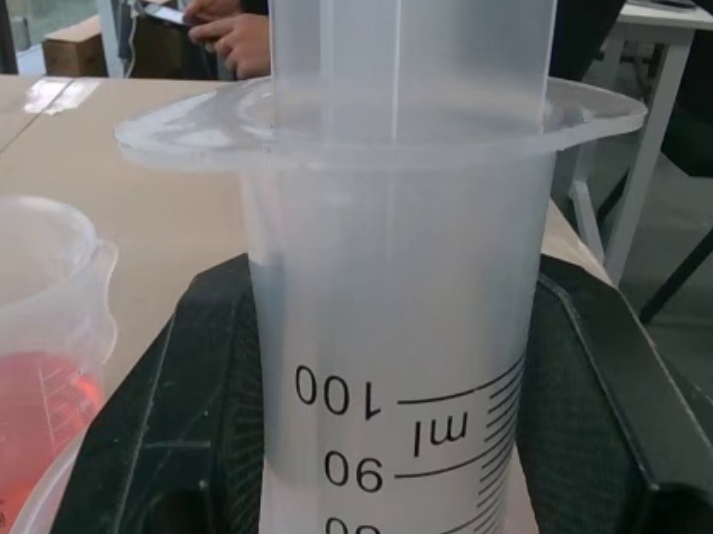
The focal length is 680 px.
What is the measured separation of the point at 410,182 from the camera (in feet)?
0.220

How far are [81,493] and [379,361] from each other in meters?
0.033

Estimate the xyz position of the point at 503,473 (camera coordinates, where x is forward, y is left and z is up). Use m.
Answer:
(0.088, -0.019, -0.026)

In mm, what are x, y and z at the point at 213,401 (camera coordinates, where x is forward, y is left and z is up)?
(66, 14, -13)

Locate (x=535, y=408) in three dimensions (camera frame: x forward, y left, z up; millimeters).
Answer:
(85, -22, -17)

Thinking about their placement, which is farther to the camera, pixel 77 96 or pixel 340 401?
pixel 77 96

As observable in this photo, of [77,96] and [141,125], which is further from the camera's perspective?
[77,96]

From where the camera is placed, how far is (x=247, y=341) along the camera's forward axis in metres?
0.079

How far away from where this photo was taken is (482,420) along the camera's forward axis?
0.080 m

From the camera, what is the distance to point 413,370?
75 mm

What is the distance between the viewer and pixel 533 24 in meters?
0.070

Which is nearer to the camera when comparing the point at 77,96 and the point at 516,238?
the point at 516,238

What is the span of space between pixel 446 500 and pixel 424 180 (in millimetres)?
40

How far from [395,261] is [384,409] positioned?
0.059 feet

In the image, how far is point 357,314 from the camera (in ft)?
0.242

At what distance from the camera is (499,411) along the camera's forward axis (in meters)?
0.082

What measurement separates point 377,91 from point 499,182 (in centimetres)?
1.6

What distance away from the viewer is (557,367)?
0.257 ft

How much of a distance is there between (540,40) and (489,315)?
0.030 meters

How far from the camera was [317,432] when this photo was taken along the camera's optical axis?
0.081 meters
